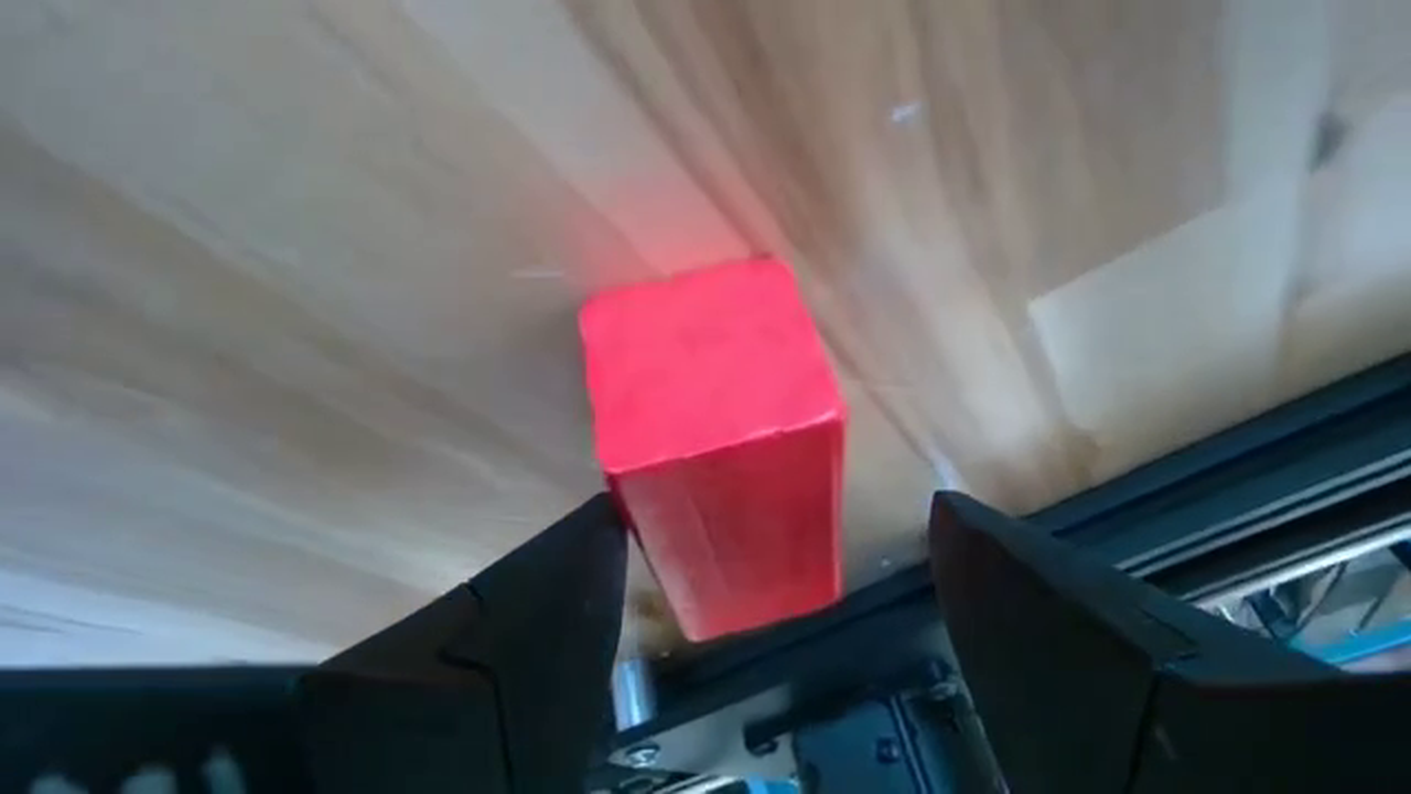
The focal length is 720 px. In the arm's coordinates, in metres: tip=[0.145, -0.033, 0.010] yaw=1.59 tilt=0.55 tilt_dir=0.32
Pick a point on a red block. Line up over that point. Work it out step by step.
Red block: pixel (713, 387)
Where the gripper would land: (787, 520)
Offset right in the picture: about -0.010 m
Offset up in the picture: about 0.027 m
Picture right, in the arm's axes = (cos(yaw), sin(yaw)) = (cos(1.59), sin(1.59)) = (-0.019, 1.000)
Picture up, in the arm's axes = (-sin(yaw), cos(yaw)) = (-1.000, -0.019)
Move = offset right * picture right + offset up * picture up = -0.010 * (-0.019, 1.000) + 0.027 * (-1.000, -0.019) = (-0.027, -0.011) m
New position = tip + move = (0.145, -0.033) + (-0.027, -0.011) = (0.118, -0.044) m
Length of the move = sqrt((-0.027)^2 + (-0.011)^2) = 0.029 m
Already lined up (within 0.02 m)? 0.029 >= 0.02, so no
